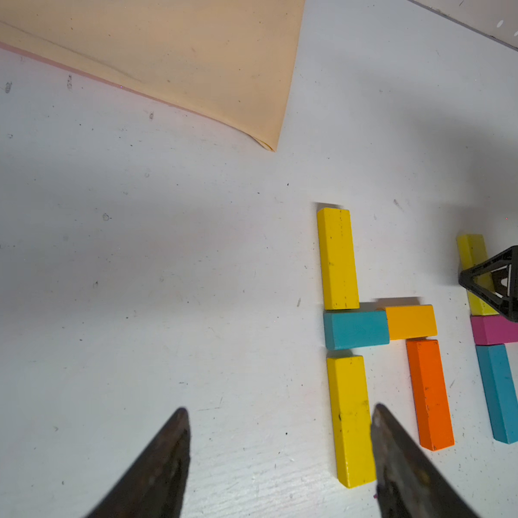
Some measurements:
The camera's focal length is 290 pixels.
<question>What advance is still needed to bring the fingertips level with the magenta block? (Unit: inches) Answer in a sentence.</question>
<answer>For the fingertips to be even with the magenta block, the arm must advance 7.4 in.</answer>
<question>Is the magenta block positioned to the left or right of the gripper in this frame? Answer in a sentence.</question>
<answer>To bring the tool in line with the magenta block, nudge it right.</answer>
